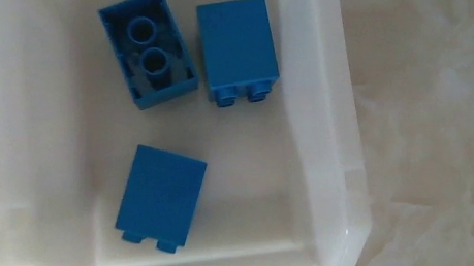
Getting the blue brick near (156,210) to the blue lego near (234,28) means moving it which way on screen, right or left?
Right.
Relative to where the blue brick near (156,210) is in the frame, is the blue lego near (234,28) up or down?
Up.
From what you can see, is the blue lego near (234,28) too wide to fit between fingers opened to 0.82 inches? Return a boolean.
True
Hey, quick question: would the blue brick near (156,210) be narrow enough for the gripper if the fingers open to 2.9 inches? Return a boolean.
True
